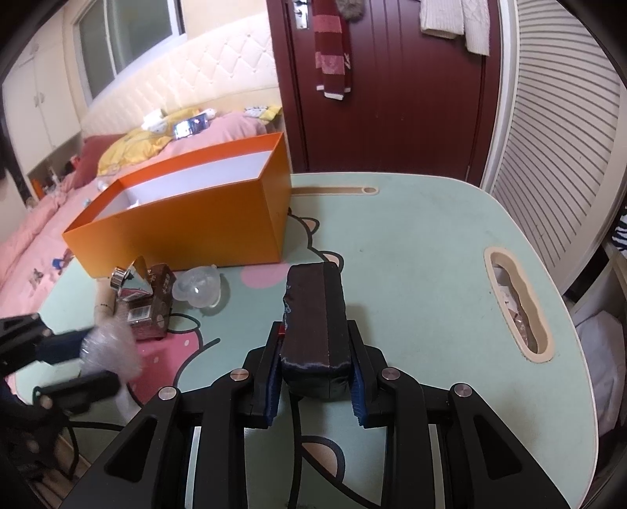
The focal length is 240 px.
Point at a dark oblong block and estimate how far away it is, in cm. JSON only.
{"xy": [314, 351], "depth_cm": 8.6}
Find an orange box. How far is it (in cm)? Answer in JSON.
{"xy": [216, 204], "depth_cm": 14.0}
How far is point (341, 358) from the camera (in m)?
0.08
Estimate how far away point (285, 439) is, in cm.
9.4
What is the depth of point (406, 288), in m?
0.15
